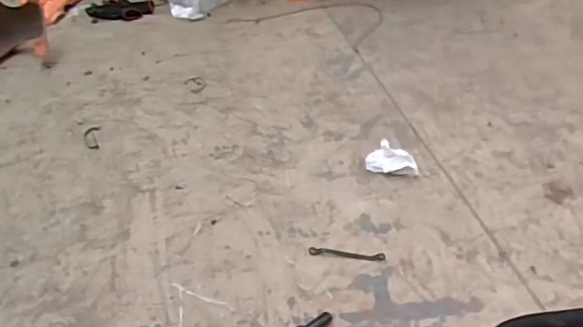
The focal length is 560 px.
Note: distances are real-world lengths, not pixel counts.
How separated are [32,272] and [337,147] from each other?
697mm

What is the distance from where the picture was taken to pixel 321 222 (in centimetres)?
109.3

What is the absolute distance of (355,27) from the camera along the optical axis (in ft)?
5.834

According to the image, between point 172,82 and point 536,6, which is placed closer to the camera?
point 172,82

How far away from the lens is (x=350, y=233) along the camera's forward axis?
1071mm

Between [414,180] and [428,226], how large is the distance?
0.439ft

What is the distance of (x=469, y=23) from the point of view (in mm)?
1782

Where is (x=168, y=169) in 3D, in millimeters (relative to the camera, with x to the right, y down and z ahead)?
(-273, 13, 1220)

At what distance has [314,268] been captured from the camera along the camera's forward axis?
1.001 m

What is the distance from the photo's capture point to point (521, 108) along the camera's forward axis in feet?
4.617

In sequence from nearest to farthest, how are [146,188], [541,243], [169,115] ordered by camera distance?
[541,243] → [146,188] → [169,115]

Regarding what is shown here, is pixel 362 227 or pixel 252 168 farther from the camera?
pixel 252 168

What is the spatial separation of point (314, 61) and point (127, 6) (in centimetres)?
72.8

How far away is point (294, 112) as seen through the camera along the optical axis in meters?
1.397

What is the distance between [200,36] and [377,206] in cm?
89.0

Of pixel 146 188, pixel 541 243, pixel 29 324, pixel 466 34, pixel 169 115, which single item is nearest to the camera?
pixel 29 324

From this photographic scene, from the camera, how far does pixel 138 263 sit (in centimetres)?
100.3

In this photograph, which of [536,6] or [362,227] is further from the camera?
[536,6]

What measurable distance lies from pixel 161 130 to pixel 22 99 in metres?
0.432

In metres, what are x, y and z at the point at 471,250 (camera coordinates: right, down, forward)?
(0.324, 0.158, 1.037)

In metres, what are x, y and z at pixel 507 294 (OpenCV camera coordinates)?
(0.357, 0.220, 0.954)

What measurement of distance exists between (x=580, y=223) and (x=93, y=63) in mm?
1306

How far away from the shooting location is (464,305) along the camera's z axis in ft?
3.061
